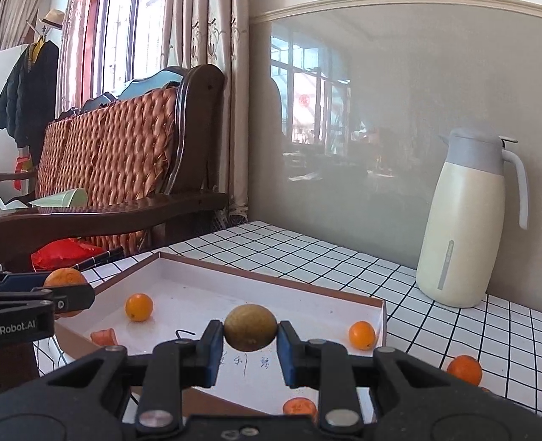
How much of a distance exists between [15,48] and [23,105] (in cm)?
102.0

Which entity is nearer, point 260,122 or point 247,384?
point 247,384

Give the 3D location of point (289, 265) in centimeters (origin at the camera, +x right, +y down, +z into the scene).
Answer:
(3.3, 7.9, 56.0)

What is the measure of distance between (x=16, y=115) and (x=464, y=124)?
99.07 inches

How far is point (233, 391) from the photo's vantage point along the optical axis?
0.27 m

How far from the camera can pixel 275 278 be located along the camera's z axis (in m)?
0.41

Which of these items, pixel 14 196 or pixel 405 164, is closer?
pixel 405 164

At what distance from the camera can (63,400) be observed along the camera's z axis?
49 mm

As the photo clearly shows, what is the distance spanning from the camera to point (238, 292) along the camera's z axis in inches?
16.76

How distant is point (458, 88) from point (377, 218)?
32.2 centimetres

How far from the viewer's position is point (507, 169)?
0.46 m

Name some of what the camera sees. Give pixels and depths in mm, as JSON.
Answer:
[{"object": "wooden chair", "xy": [122, 164], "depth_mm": 854}, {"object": "cream thermos jug", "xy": [466, 224], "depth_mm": 405}, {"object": "box", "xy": [241, 278], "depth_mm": 420}, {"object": "checked tablecloth", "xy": [470, 330], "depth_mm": 371}, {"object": "smaller yellow-brown round fruit", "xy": [250, 327], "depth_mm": 130}]

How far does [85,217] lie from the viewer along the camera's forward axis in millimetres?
514

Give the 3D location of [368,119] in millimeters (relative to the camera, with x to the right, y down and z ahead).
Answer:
(203, -214, 621)

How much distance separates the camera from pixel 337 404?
60 millimetres

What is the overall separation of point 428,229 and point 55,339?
0.56 meters

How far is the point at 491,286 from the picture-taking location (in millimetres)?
495

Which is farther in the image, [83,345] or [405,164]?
[405,164]
